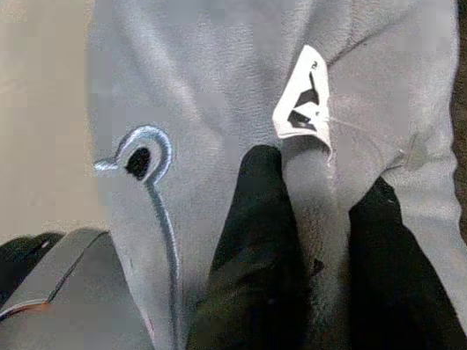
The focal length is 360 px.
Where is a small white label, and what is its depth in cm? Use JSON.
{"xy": [301, 110], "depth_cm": 8.5}
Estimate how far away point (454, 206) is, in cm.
12.1
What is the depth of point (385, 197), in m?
0.071
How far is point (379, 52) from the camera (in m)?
0.105
